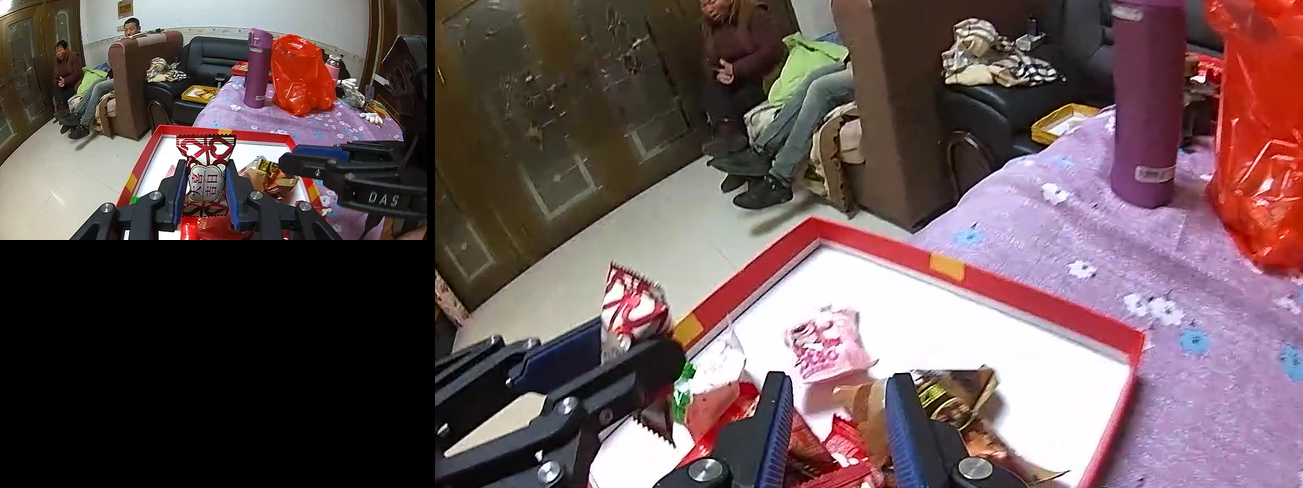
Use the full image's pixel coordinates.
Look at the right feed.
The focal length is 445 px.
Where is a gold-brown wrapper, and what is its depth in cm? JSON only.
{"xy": [949, 389], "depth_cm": 19.0}
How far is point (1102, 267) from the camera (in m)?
0.27
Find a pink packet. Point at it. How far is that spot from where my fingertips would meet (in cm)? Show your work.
Where the fingertips would meet: at (839, 394), depth ≈ 12.9 cm
Pink packet: at (828, 343), depth ≈ 24.4 cm
Forward = object depth - fingertip depth = 24.4 - 12.9 = 11.5 cm
Right of the fingertips ≈ -0.5 cm
Down from the fingertips ≈ 0.4 cm
Total distance = √(forward² + right² + down²) = √(11.5² + (-0.5)² + 0.4²) = 11.5 cm
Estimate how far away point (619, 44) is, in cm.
237.1
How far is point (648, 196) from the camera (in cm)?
278.8
